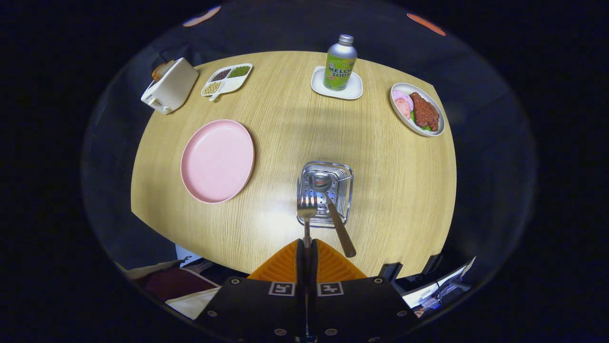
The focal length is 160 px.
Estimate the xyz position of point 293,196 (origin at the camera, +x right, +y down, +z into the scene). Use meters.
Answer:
(-0.028, 0.041, 0.300)

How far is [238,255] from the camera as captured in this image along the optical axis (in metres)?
0.284

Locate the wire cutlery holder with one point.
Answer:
(346, 177)

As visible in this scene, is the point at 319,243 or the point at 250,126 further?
the point at 250,126

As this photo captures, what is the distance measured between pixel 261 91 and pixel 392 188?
1.378 feet

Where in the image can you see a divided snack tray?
(227, 79)

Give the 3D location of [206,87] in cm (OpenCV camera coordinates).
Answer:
(-31.4, -32.3, 32.3)

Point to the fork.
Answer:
(307, 210)

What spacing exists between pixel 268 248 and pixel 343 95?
1.437ft

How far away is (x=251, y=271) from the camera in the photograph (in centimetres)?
27.9

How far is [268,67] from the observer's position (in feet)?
1.134

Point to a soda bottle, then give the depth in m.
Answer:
(340, 63), 0.216 m

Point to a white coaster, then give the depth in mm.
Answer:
(353,89), 325 mm

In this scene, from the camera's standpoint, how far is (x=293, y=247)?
115mm

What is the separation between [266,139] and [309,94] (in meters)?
0.171

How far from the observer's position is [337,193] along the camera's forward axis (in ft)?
0.922

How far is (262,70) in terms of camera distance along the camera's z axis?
13.57 inches

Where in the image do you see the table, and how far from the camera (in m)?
(285, 119), 0.324 m

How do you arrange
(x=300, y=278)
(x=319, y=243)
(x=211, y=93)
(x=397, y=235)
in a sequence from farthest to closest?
(x=211, y=93) > (x=397, y=235) > (x=319, y=243) > (x=300, y=278)

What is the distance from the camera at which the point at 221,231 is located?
29.0 centimetres

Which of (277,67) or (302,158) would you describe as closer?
(302,158)

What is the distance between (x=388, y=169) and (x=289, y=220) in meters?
0.242

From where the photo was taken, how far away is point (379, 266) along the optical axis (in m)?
0.274
